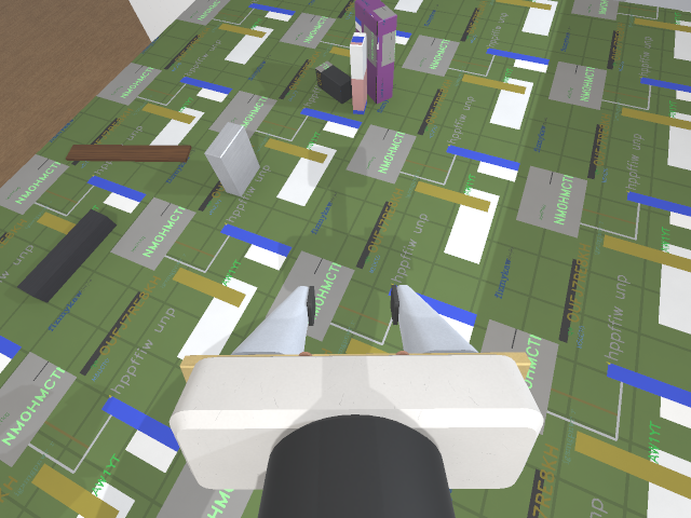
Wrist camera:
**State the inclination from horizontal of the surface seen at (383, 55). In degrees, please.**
90

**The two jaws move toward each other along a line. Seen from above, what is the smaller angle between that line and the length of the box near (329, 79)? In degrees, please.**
49

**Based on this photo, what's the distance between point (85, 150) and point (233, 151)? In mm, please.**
238

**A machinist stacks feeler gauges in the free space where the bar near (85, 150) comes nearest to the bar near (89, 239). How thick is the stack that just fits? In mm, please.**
86

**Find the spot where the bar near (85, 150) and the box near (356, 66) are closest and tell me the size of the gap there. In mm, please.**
213

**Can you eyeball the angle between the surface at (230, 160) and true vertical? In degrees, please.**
0

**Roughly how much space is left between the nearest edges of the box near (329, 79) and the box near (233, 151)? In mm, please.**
144

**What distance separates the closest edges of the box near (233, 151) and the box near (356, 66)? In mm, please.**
142

